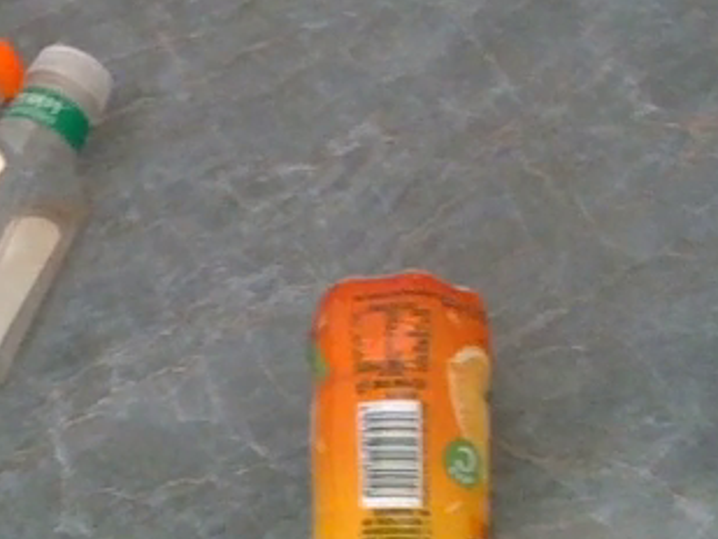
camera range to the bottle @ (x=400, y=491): 277 mm
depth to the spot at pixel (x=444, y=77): 434 mm
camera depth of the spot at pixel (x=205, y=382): 374 mm
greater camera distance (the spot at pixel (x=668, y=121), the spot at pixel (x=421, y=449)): The spot at pixel (x=668, y=121)
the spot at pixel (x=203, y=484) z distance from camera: 351 mm
